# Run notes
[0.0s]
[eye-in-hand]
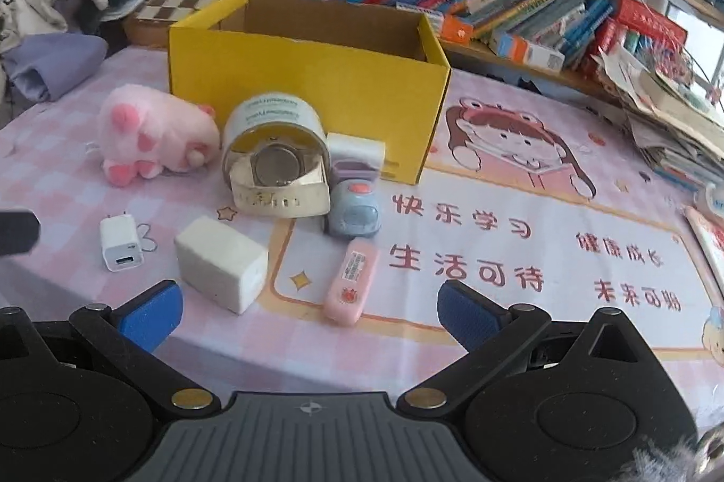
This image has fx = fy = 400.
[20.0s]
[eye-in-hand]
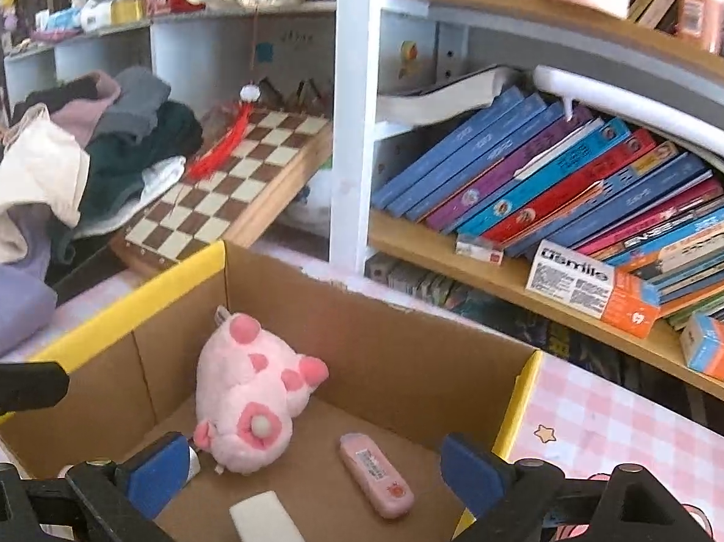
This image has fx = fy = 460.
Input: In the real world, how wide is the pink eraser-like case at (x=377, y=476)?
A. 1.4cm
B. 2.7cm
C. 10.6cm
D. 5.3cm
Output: B. 2.7cm
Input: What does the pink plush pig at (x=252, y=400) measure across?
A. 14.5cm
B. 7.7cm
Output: B. 7.7cm
